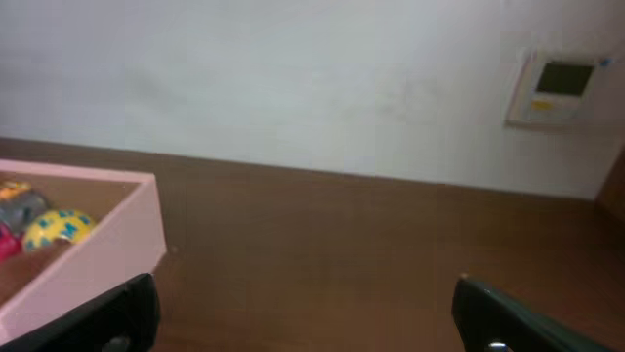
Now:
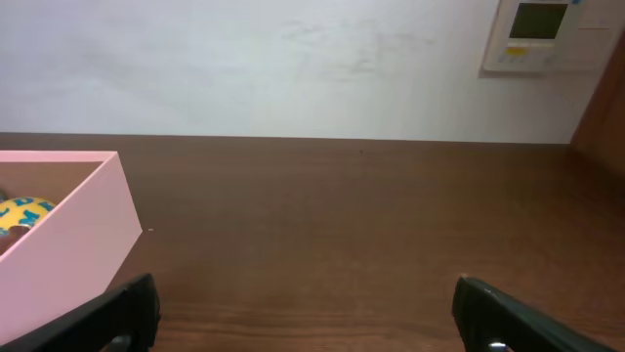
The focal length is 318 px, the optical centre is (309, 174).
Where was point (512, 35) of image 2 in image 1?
[537, 90]
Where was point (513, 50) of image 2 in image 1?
[538, 104]
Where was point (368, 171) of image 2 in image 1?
[385, 211]
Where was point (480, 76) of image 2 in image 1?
[504, 127]
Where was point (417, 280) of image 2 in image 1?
[425, 328]
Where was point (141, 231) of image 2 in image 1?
[165, 250]
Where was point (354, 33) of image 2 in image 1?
[381, 78]
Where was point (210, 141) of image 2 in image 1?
[236, 166]
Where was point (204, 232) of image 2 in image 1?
[223, 257]
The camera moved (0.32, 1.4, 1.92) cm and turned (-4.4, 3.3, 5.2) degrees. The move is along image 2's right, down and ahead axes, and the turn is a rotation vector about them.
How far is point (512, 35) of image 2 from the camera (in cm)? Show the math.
Match in image 1: (537, 90)
Lens distortion: small
Corrected for the turn = (537, 90) rotated by (4.4, -3.3, -5.2) degrees = (506, 48)
Parallax in y = 48 − 35 = 13 px
Pixels from centre = 48 − 174 = -126 px
Depth = (focal length × move down − pixels from centre × move ahead) / parallax = (318 × 1.4 − (-126) × 1.92) / 13 = (445.2 − (-241.92)) / 13 = 687.12 / 13 = 52.9 cm
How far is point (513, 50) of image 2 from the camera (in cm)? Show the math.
Match in image 1: (538, 104)
Lens distortion: small
Corrected for the turn = (538, 104) rotated by (4.4, -3.3, -5.2) degrees = (508, 62)
Parallax in y = 62 − 50 = 12 px
Pixels from centre = 62 − 174 = -112 px
Depth = (focal length × move down − pixels from centre × move ahead) / parallax = (318 × 1.4 − (-112) × 1.92) / 12 = (445.2 − (-215.04)) / 12 = 660.24 / 12 = 55.0 cm
